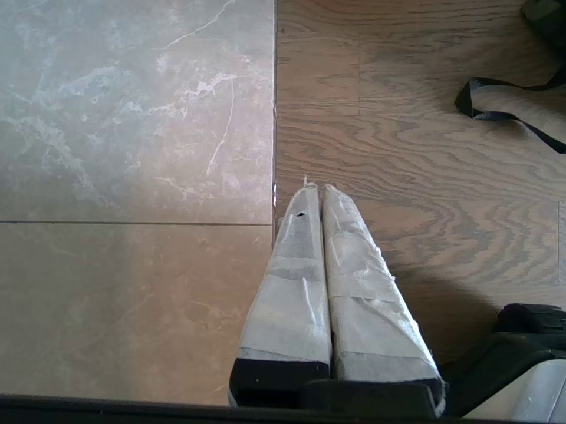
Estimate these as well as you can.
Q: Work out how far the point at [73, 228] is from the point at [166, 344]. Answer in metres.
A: That's roughly 0.235 meters.
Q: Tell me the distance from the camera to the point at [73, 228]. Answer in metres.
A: It's 0.597 meters away.
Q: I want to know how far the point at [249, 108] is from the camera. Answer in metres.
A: 0.593 meters.
